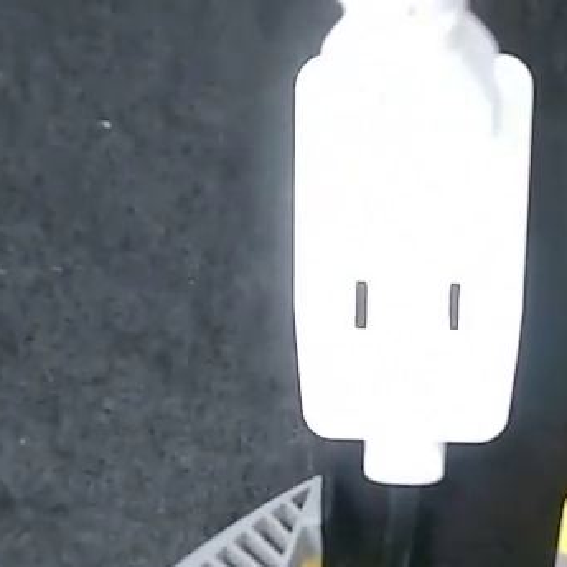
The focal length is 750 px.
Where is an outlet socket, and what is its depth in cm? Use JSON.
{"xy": [409, 248], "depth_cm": 8.9}
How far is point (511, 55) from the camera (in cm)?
10.4
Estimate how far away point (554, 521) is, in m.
0.12
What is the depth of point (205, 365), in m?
0.12
